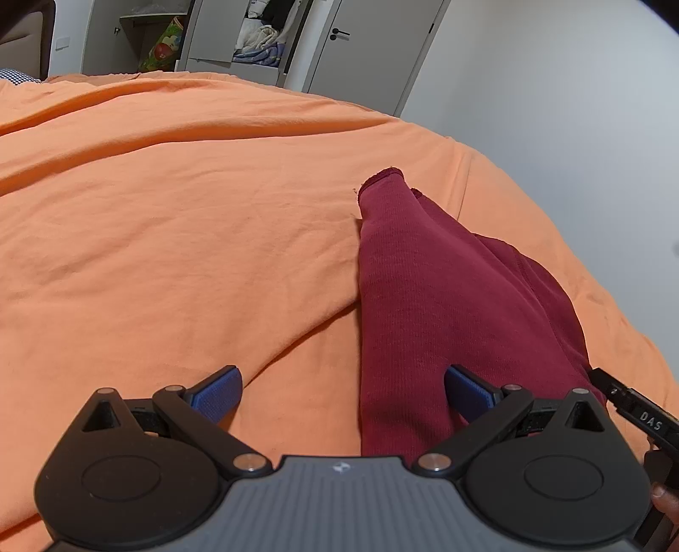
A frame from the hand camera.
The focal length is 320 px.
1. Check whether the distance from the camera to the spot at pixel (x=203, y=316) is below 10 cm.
no
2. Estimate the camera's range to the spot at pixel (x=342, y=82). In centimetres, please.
228.4 cm
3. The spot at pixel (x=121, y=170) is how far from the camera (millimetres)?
207 mm
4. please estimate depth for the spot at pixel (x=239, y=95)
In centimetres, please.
45.2 cm
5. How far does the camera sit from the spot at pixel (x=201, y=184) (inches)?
9.0 in
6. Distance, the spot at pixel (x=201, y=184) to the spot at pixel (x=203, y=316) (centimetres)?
12.9 cm
